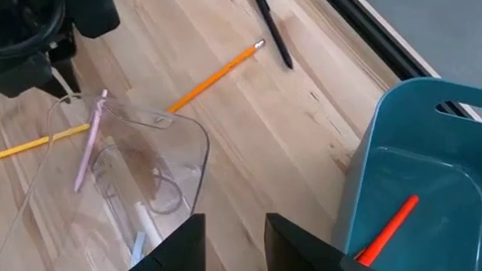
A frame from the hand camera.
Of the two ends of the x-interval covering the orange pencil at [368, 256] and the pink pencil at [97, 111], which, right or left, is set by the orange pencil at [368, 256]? Right
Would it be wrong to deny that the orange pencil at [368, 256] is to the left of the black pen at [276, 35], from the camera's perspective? No
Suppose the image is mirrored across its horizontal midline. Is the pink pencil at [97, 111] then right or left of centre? Left
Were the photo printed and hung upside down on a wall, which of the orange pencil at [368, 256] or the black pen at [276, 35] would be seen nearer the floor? The black pen
